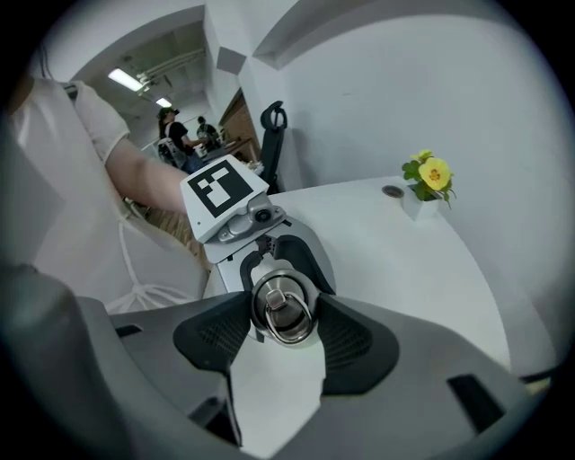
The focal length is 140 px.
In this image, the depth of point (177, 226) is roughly 1.92 m.
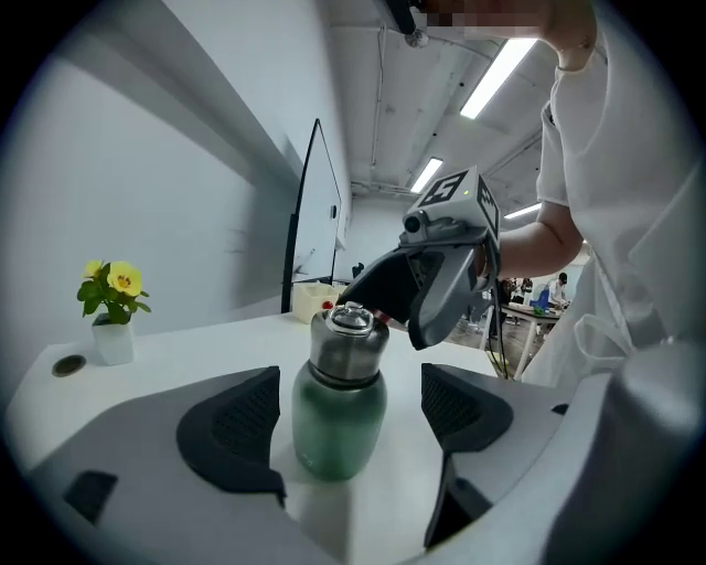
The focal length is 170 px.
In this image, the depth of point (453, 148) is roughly 2.36 m.
